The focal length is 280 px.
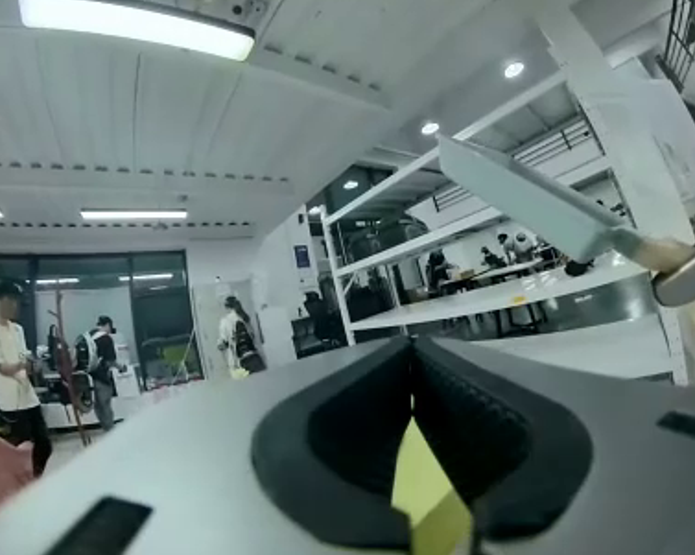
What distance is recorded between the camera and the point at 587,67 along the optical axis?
34.85 inches

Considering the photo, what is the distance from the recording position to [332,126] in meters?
2.571

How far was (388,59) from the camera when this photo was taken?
5.676 feet

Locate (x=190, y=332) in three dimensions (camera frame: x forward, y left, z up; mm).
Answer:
(4596, 2583, -986)

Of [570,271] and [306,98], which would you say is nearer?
[570,271]

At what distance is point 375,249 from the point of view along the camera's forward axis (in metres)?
2.075

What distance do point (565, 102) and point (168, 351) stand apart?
18.470 feet

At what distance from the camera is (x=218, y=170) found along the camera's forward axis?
3.025 m

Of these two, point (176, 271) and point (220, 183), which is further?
point (176, 271)

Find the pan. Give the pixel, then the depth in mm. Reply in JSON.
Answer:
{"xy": [528, 203], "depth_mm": 174}

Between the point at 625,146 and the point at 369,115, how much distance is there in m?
2.161

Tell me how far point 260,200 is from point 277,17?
305.3 cm

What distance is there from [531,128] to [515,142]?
176mm

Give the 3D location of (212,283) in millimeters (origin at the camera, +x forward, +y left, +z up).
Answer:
(4486, 2155, -149)

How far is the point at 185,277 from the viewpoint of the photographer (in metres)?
4.694

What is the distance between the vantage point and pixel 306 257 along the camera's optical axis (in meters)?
5.816

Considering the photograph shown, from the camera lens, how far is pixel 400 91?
2016 mm
